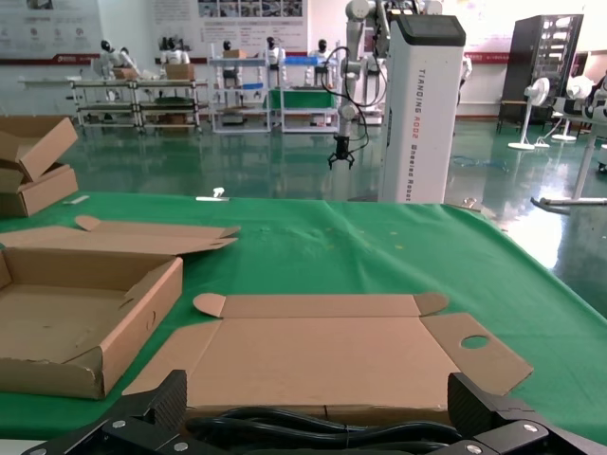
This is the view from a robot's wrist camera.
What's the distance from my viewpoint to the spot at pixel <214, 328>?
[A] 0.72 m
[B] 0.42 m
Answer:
B
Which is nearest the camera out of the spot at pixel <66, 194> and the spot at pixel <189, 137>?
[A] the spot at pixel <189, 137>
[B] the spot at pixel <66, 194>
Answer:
B
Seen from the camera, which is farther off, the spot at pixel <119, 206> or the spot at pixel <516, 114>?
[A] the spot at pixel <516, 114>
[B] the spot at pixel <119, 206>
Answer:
A
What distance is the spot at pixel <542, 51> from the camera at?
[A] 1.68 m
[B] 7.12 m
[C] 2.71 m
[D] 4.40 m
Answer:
D
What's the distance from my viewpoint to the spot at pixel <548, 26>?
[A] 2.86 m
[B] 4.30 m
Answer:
B
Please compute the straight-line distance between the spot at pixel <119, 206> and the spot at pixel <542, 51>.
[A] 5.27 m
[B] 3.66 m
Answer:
A
